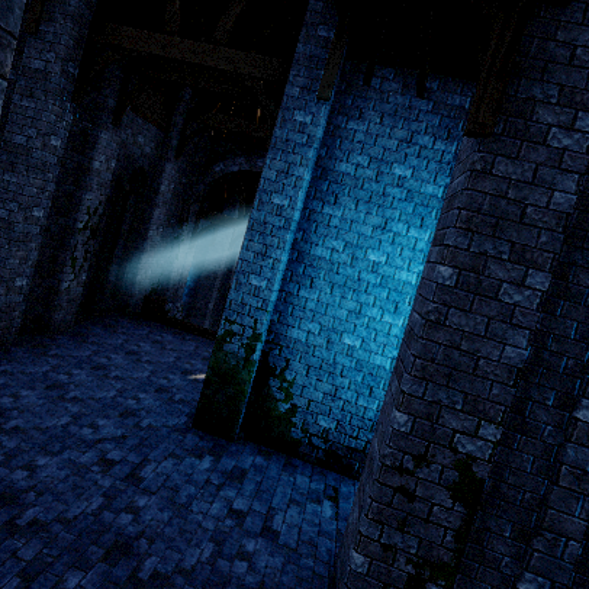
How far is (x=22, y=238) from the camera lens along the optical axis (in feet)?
29.3

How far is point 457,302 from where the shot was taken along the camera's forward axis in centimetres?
471

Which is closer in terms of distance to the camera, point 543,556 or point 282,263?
point 543,556

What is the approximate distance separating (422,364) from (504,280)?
3.74 ft

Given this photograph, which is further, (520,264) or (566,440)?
(566,440)

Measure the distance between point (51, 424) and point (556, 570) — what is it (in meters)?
6.89

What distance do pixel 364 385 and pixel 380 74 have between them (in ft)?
17.9

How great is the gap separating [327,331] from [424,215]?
264cm

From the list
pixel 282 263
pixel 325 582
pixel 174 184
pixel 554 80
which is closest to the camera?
pixel 554 80

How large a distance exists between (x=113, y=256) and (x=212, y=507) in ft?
30.3

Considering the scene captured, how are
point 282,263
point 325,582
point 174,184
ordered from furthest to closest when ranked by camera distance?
point 174,184
point 282,263
point 325,582

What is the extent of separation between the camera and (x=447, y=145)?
7.91m

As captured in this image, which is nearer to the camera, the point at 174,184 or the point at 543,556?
the point at 543,556

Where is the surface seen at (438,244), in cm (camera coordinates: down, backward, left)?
(-56, -512, -156)

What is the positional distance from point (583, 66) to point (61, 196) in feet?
32.4

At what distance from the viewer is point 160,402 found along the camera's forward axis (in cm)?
923

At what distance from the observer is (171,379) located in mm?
10603

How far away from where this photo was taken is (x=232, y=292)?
326 inches

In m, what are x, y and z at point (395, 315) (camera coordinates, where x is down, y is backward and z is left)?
(0.34, -8.26, -1.73)

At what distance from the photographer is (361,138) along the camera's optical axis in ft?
26.5

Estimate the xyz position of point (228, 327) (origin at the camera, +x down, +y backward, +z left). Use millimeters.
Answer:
(561, -8356, 1208)

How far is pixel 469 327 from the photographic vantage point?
472cm

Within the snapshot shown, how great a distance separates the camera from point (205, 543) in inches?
229
